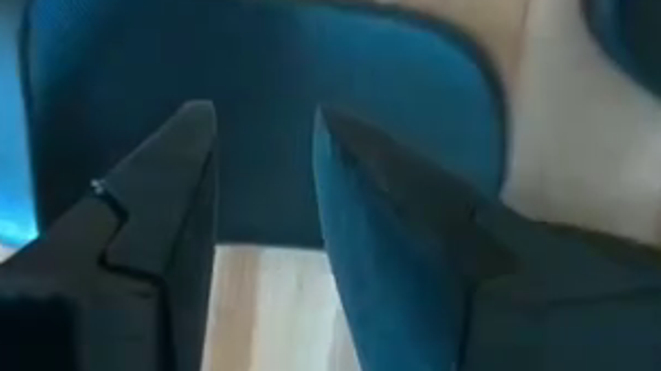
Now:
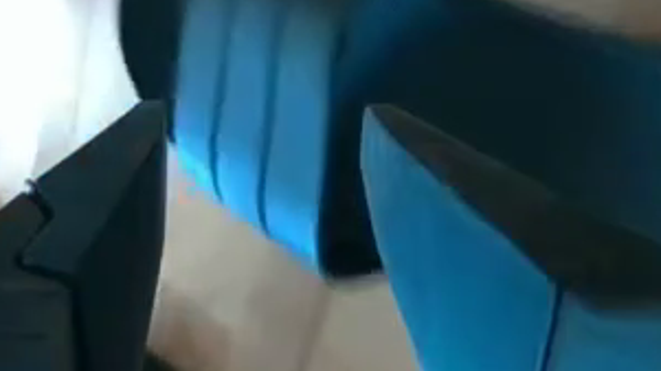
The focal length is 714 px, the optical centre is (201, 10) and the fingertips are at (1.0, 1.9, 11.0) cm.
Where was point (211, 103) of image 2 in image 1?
out of view
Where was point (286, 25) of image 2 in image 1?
out of view
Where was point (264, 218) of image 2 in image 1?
out of view
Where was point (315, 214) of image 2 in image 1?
[32, 206]
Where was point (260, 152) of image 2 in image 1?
out of view
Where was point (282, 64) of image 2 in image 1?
out of view
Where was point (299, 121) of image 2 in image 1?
[1, 121]
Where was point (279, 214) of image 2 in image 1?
out of view
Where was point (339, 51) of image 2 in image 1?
[25, 46]
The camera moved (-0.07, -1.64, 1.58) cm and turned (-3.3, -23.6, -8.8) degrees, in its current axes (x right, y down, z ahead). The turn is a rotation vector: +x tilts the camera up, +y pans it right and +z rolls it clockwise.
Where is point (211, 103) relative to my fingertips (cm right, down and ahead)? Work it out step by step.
Match in image 1: out of view, so can't triangulate
Depth by eye ≈ 22.4 cm
Right of the camera = (x - centre x) · depth / focal length = (211 - 201) · 22.4 / 714 = 0.3 cm
Down from the camera = (y - centre y) · depth / focal length = (103 - 10) · 22.4 / 714 = 2.9 cm
From the fingertips = (right, down, depth) - fingertips = (0.3, 2.9, 22.4) - (1.0, 1.9, 11.0) = (-0.7, 1.0, 11.4) cm
Is that point where the fingertips would close? no
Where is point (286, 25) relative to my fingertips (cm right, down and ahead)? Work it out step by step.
Match in image 1: out of view, so can't triangulate
Depth by eye ≈ 20.6 cm
Right of the camera = (x - centre x) · depth / focal length = (286 - 201) · 20.6 / 714 = 2.5 cm
Down from the camera = (y - centre y) · depth / focal length = (25 - 10) · 20.6 / 714 = 0.4 cm
From the fingertips = (right, down, depth) - fingertips = (2.5, 0.4, 20.6) - (1.0, 1.9, 11.0) = (1.5, -1.5, 9.6) cm
Is that point where the fingertips would close? no
